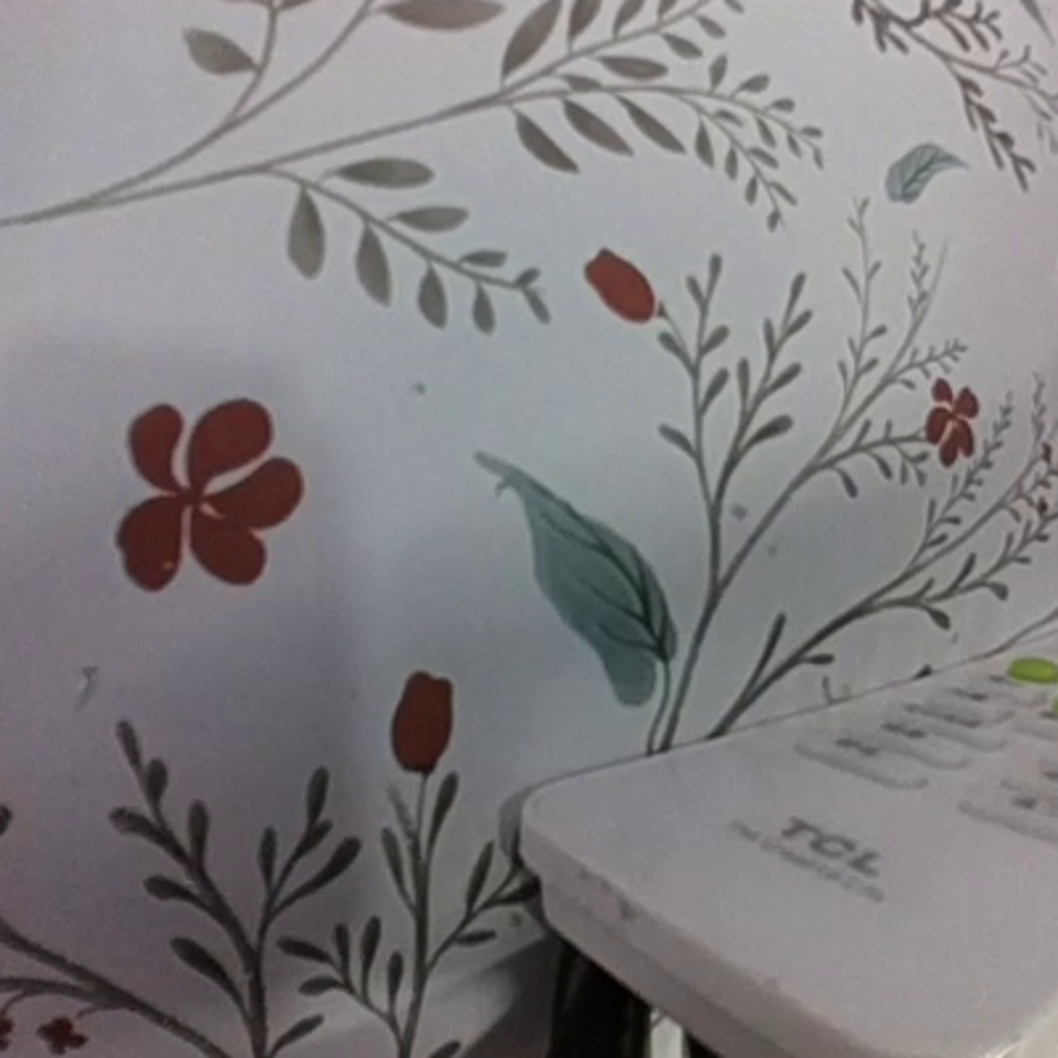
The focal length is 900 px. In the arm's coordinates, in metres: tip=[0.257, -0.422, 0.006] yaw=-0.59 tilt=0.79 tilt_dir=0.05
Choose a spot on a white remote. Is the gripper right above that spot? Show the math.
White remote: pixel (897, 895)
Going straight down, the gripper lands at: (644, 941)
Gap right in the picture ≈ -0.004 m
Gap up in the picture ≈ 0.020 m
Picture right, in the arm's axes = (cos(yaw), sin(yaw)) = (cos(-0.59), sin(-0.59)) = (0.831, -0.556)
Picture up, in the arm's axes = (-sin(yaw), cos(yaw)) = (0.556, 0.831)
Move = gap right * picture right + gap up * picture up = -0.004 * (0.831, -0.556) + 0.020 * (0.556, 0.831) = (0.008, 0.019) m
Target = tip + move = (0.257, -0.422) + (0.008, 0.019) = (0.265, -0.403) m
Distance to move = sqrt(0.008^2 + 0.019^2) = 0.021 m
Lined up (within 0.02 m)? 0.021 >= 0.02, so no
